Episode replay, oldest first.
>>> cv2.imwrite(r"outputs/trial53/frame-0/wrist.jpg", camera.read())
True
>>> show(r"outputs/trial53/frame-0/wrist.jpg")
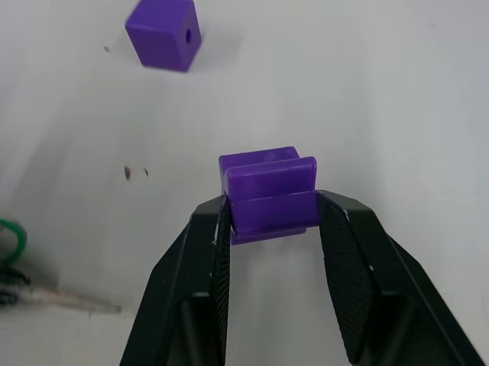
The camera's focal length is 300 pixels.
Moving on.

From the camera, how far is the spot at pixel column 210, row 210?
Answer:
around 8.4 cm
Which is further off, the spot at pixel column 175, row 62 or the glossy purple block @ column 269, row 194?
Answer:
the spot at pixel column 175, row 62
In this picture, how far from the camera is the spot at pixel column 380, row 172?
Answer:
around 14.0 cm
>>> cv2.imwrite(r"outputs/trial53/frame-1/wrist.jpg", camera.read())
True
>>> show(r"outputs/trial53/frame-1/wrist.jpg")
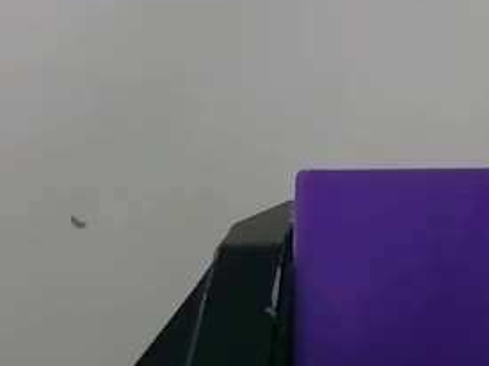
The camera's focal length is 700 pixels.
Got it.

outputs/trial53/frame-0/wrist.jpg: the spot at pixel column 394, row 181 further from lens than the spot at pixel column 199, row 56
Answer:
no
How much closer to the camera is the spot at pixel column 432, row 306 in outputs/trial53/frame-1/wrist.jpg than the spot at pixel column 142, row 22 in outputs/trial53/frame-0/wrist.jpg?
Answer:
9.0 cm
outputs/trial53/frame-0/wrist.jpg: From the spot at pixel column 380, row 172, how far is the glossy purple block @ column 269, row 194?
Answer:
around 7.3 cm
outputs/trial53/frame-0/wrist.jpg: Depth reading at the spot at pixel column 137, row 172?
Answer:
around 15.1 cm
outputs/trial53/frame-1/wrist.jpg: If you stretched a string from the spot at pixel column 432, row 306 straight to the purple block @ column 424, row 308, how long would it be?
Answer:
around 0.1 cm
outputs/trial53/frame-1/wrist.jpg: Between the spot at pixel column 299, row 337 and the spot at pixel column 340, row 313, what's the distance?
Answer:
around 0.4 cm
